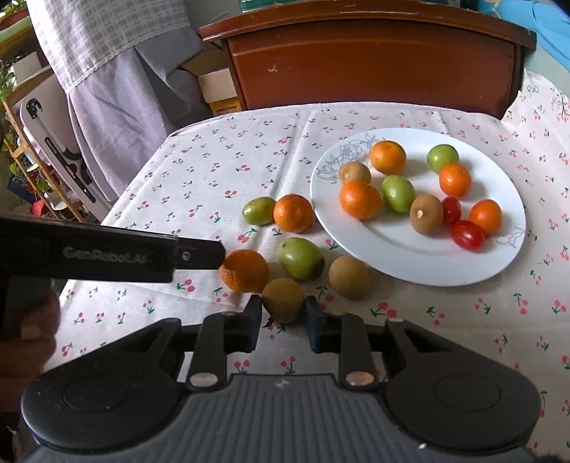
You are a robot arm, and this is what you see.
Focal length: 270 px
Pixel column 201, row 354 further away than pixel column 267, row 162? Answer yes or no.
=> no
Pixel column 154, row 269 further away than pixel column 155, row 161? Answer yes or no.
=> no
Pixel column 484, row 99 further away than pixel column 342, row 274? Answer yes or no.
=> yes
Tell me the distance from the camera to pixel column 439, row 188. Say it as you would aloud.
=> eight inches
